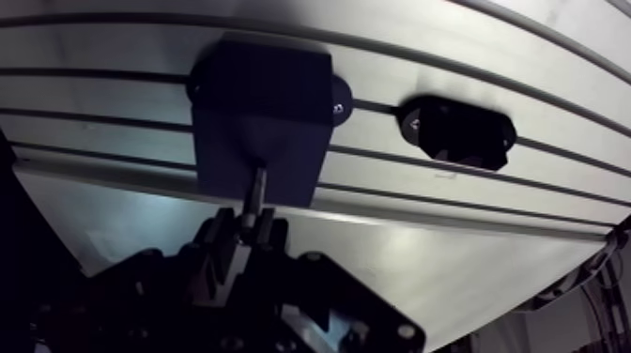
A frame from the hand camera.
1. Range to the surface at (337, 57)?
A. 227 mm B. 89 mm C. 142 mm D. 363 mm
A
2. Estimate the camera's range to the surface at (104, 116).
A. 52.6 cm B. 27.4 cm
B
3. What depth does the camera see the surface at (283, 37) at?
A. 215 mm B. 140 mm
A
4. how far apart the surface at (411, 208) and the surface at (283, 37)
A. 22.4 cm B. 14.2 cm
A
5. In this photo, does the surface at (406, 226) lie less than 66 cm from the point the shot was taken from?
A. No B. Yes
B
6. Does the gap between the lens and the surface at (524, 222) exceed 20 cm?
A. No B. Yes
B
